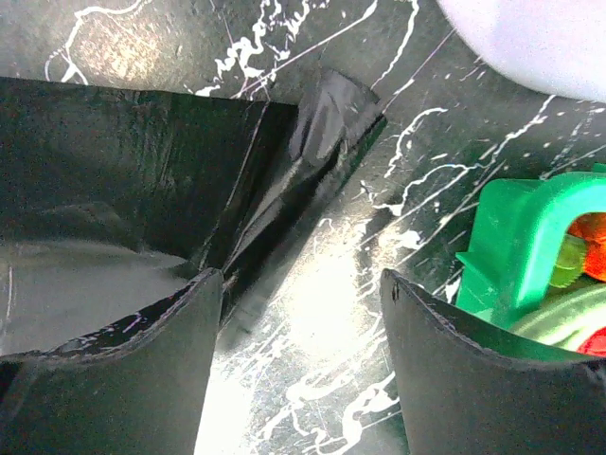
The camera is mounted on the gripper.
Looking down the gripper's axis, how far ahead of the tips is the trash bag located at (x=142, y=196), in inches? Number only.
1.5
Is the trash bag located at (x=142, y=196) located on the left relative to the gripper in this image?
yes
